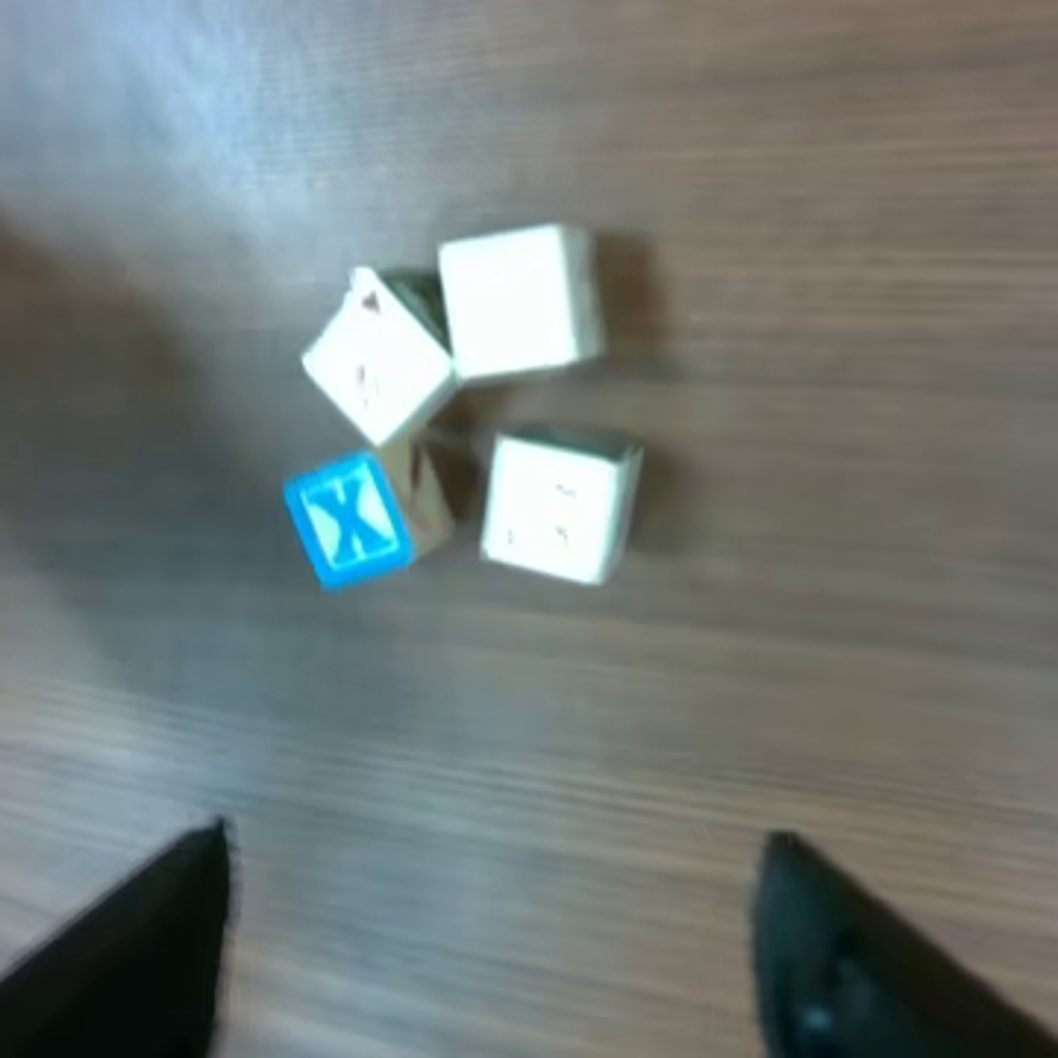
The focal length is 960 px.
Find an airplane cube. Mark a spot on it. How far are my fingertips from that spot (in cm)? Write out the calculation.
Where the fingertips would meet: pixel (491, 876), depth: about 9.5 cm
Airplane cube: pixel (518, 274), depth: about 20.8 cm
Ahead = object depth - fingertip depth = 20.8 - 9.5 = 11.3 cm
Right of the fingertips: about 0.6 cm
Down from the fingertips: about -9.0 cm
Total distance = sqrt(ahead^2 + right^2 + down^2) = sqrt(11.3^2 + 0.6^2 + (-9.0)^2) = 14.5 cm
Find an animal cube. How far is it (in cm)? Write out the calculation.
Location: (565, 471)
Edges: (488, 489), (630, 514)
Size in the image = sqrt((630 - 488)^2 + (514 - 489)^2) = 144 px
True size: about 3.3 cm
Depth = focal length * true size / size in the image = 960 * 3.3 / 144 = 22.0 cm
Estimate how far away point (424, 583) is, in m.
0.269
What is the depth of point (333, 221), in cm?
24.9
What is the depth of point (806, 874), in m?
0.081
